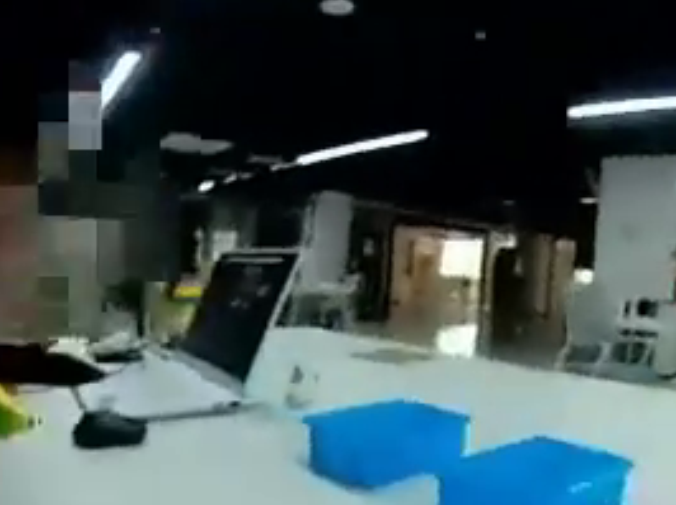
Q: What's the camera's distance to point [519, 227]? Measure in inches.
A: Approximately 188.9 in
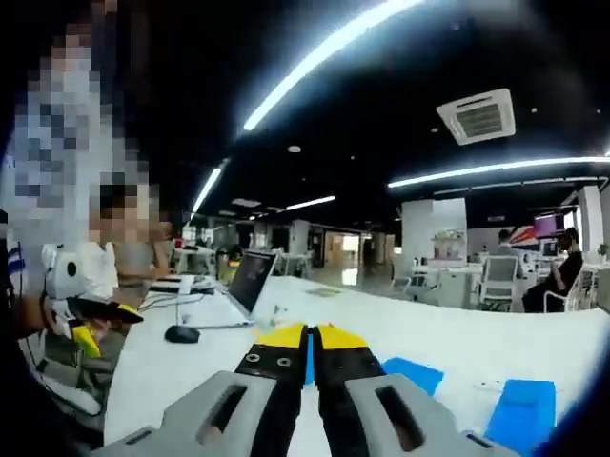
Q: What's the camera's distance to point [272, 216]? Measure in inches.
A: Approximately 204.8 in
